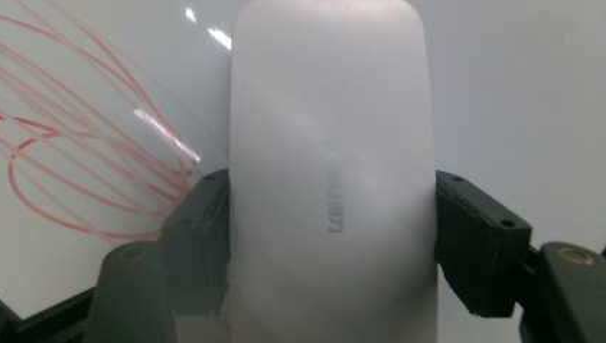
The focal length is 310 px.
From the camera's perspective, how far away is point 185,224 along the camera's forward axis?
0.07 m

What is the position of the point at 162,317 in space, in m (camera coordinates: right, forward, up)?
(-0.021, 0.047, -0.022)

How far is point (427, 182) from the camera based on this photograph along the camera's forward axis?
0.09m

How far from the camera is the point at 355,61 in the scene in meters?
0.09

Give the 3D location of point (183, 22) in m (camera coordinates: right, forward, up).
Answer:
(-0.048, 0.125, 0.060)

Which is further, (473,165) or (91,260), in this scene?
(473,165)

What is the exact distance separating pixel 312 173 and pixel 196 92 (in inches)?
2.62

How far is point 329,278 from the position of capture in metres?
0.08

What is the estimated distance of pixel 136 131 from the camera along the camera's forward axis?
0.12 m

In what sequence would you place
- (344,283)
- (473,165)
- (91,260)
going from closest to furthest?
(344,283), (91,260), (473,165)

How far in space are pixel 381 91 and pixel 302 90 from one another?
0.02 meters

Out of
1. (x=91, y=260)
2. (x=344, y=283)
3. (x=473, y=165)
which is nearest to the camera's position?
(x=344, y=283)

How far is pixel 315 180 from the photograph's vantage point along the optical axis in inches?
3.29

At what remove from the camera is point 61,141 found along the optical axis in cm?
11.9

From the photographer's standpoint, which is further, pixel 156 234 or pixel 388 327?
pixel 156 234

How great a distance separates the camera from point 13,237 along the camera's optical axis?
11.6cm

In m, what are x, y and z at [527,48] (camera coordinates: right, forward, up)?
(0.102, 0.142, 0.056)

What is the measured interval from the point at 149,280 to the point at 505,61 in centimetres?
16.2

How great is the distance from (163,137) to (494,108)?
14.2 cm

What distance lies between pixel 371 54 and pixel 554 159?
109 millimetres

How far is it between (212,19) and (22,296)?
12.7 cm

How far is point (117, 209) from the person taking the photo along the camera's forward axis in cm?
11.8

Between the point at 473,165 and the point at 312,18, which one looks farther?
the point at 473,165
